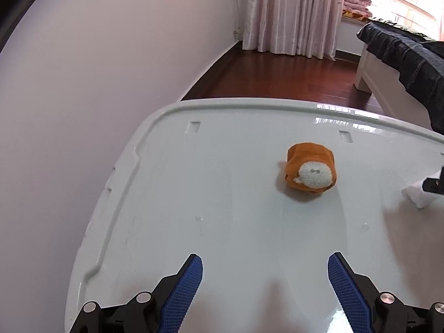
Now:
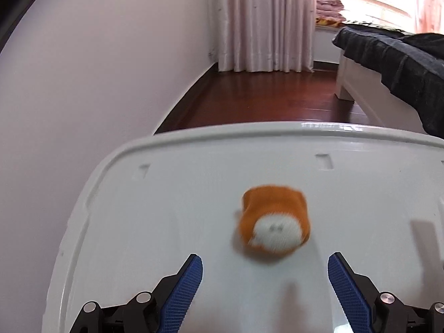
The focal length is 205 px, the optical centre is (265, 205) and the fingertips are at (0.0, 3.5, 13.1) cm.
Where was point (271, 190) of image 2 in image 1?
[312, 146]
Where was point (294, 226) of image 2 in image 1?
[327, 171]
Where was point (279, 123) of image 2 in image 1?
[306, 103]
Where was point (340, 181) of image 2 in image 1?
[357, 152]
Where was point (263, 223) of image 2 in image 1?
[306, 166]
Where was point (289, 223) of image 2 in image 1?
[324, 168]
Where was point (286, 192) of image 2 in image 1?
[322, 148]
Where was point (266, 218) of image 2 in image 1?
[309, 163]
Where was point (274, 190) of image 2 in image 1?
[314, 146]
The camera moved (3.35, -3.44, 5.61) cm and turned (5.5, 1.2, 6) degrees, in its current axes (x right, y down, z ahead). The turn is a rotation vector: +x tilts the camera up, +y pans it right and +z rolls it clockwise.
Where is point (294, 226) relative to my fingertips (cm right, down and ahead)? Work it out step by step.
In image 1: (327, 171)
Lens distortion: small
Without the rotation = (327, 171) rotated by (-5.5, -1.2, -6) degrees = (319, 185)
Shift in y = 185 − 226 = -41 px
Pixels from centre = 185 − 205 = -20 px
Depth = (focal length × move down − pixels from centre × move ahead) ÷ shift = (205 × (-3.44) − (-20) × 5.61) ÷ (-41) = (-705.2 − (-112.2)) ÷ (-41) = -593 ÷ (-41) = 14.5 cm
Right of the camera = (x − centre x) × depth ÷ focal length = (294 − 265) × 14.5 ÷ 205 = 2.1 cm
Down from the camera = (y − centre y) × depth ÷ focal length = (226 − 205) × 14.5 ÷ 205 = 1.5 cm
Offset = (right, down, depth) − fingertips = (2.1, 1.5, 14.5) − (0.0, 3.5, 13.1) = (2.1, -2.0, 1.4) cm
Between the fingers? no
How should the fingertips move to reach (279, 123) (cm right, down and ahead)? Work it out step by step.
In image 1: (306, 103)
Lens distortion: too large to triangulate
Depth ≈ 26.6 cm
Right of the camera ≈ 1.8 cm
Down from the camera ≈ -11.2 cm
Offset = (right, down, depth) − fingertips = (1.8, -11.2, 26.6) − (0.0, 3.5, 13.1) = (1.8, -14.7, 13.5) cm
Between the fingers? no
